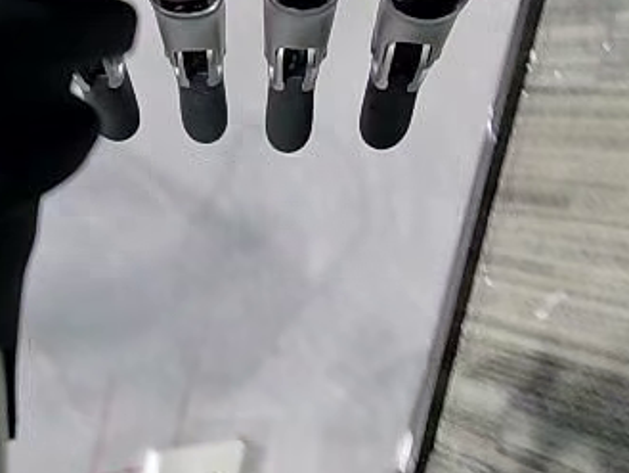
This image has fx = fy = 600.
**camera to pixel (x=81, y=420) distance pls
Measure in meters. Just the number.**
0.327

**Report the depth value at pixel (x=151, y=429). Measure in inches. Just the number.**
14.6

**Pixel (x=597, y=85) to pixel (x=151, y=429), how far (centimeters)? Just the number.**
58.5

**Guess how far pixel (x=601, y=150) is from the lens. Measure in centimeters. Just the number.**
67.6

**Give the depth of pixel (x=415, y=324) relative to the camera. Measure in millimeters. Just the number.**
633

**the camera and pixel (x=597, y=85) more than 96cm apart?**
No

